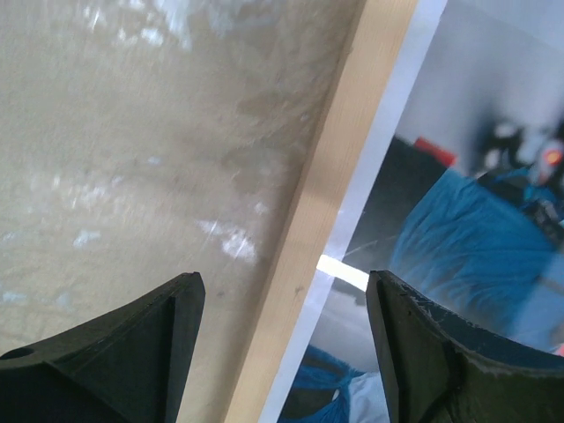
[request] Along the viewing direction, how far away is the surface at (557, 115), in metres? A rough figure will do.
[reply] Estimated at 0.18 metres.
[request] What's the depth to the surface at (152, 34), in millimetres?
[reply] The camera is 158 millimetres from the surface at (152, 34).
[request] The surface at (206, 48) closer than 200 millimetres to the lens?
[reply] Yes.
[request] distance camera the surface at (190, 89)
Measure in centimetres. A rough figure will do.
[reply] Around 17 centimetres.
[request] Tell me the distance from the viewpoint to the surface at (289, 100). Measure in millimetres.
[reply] Around 178 millimetres.
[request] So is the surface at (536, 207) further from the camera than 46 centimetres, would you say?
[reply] No.
